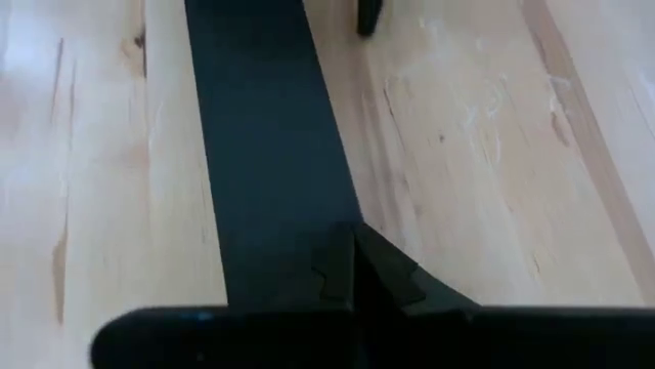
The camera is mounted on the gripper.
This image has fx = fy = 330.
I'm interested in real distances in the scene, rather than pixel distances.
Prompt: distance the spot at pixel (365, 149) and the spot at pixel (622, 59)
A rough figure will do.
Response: About 14cm

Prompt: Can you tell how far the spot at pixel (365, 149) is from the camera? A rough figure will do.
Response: About 16cm

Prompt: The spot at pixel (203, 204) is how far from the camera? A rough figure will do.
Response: About 16cm

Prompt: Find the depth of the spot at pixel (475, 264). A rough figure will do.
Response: About 15cm

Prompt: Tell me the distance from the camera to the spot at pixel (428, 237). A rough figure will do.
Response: About 15cm

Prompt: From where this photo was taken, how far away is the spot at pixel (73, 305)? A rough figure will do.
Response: About 15cm

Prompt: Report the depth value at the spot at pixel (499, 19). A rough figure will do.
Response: About 17cm

